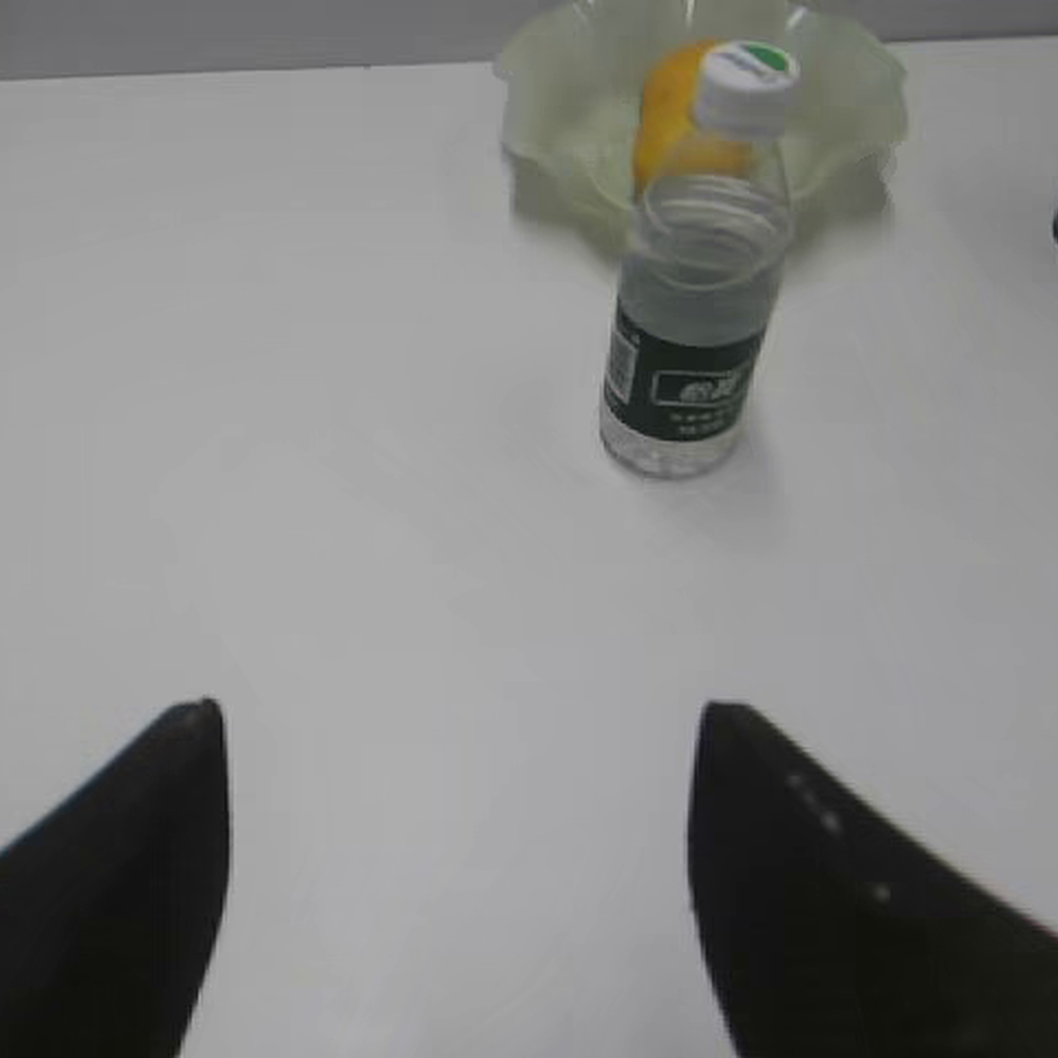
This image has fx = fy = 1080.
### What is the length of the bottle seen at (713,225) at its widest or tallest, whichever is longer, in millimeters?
166 mm

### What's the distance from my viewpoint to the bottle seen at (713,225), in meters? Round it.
0.36 m

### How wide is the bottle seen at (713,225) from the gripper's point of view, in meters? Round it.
0.05 m

